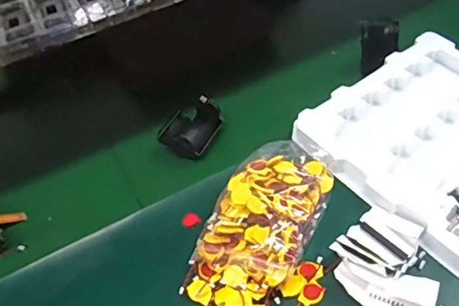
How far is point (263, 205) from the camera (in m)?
0.476
